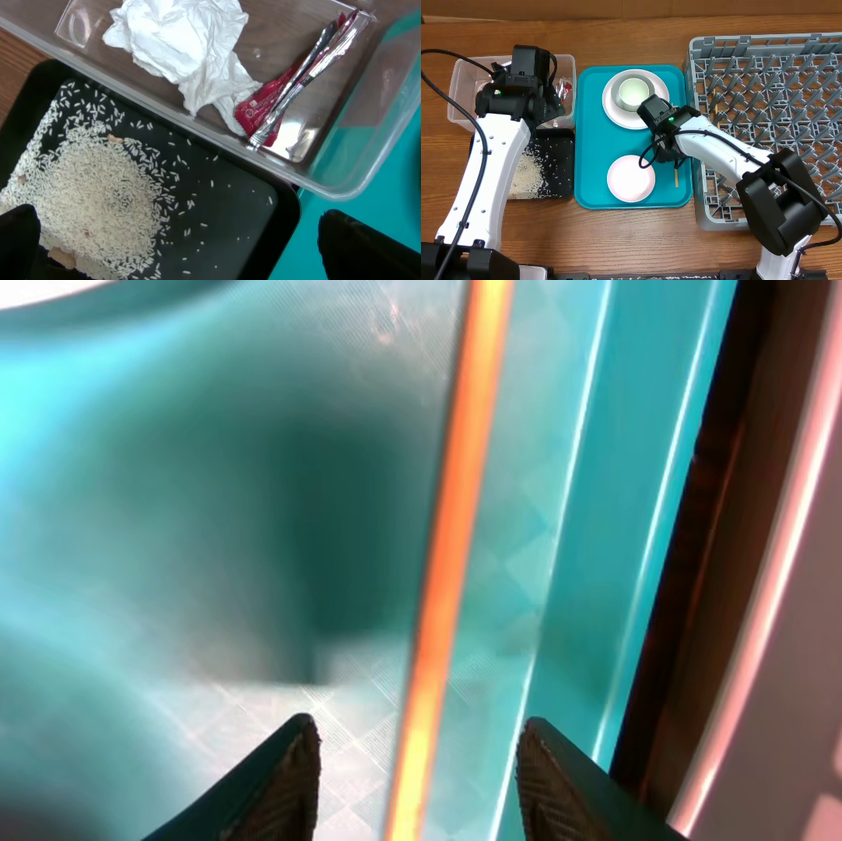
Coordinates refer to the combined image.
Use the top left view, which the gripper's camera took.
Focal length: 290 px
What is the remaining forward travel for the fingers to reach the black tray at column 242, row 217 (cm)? I'd say 13.8cm.
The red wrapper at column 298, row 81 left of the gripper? No.
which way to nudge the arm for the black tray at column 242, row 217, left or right I'd say right.
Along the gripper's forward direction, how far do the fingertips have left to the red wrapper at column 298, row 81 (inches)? Approximately 6.1in.
